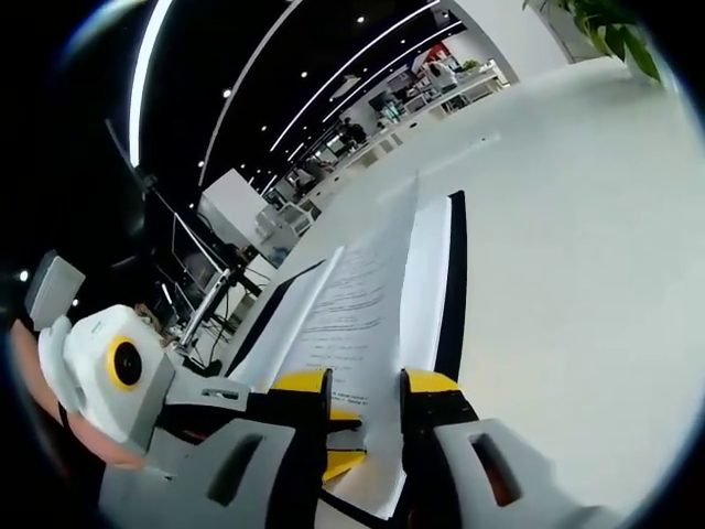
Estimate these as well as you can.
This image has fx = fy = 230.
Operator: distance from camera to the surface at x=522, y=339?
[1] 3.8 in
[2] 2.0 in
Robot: 1
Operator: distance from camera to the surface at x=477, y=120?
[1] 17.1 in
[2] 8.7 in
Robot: 1
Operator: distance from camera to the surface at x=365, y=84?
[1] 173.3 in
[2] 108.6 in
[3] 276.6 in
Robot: 1
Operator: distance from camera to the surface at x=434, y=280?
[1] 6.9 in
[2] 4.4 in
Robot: 1
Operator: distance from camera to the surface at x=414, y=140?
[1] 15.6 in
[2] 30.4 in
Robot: 2
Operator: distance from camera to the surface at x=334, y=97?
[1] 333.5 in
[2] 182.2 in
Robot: 2
